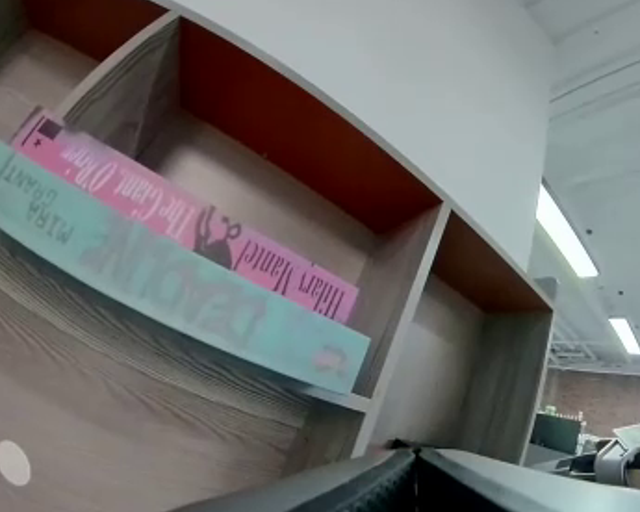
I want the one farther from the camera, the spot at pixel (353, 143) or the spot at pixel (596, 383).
the spot at pixel (596, 383)
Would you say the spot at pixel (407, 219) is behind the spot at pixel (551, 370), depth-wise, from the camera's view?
no
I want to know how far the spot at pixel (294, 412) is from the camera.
11.0 inches
